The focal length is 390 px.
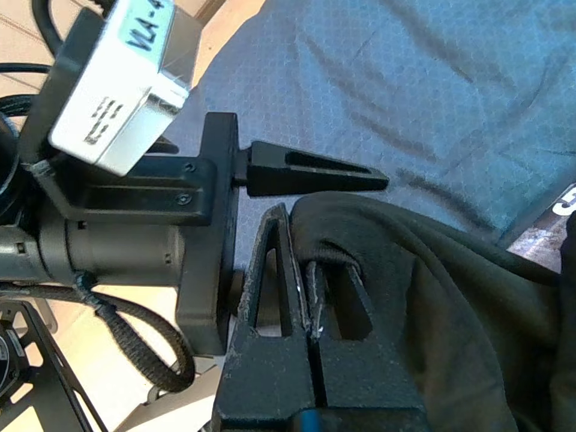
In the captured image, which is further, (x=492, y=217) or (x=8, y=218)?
(x=492, y=217)

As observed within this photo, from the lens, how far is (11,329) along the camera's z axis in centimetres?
46.0

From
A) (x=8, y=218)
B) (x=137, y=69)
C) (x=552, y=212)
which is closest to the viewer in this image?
(x=137, y=69)

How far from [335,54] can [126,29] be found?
0.250 metres

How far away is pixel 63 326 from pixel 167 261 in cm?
140.3

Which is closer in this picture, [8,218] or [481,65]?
[8,218]

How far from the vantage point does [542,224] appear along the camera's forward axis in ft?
0.718

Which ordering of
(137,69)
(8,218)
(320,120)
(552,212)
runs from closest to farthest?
(137,69) → (8,218) → (552,212) → (320,120)

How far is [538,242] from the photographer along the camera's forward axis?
214 millimetres

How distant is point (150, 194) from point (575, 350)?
187mm

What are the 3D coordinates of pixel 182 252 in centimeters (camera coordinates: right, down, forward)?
(-4.2, 1.4, 14.8)

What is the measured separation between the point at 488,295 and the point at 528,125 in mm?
128

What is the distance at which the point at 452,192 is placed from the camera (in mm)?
258

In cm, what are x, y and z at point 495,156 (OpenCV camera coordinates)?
(12.8, -3.7, 24.8)

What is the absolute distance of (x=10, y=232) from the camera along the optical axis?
0.449ft

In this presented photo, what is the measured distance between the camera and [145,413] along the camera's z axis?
0.775 meters

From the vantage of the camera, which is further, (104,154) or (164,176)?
(164,176)

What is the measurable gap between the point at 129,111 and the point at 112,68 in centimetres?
1.1

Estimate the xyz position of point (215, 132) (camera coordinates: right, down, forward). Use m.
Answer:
(-0.036, -0.040, 0.185)

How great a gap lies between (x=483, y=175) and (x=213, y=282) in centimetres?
19.3

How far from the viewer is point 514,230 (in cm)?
23.8

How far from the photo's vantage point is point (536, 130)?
241 millimetres

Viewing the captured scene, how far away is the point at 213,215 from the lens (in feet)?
0.497
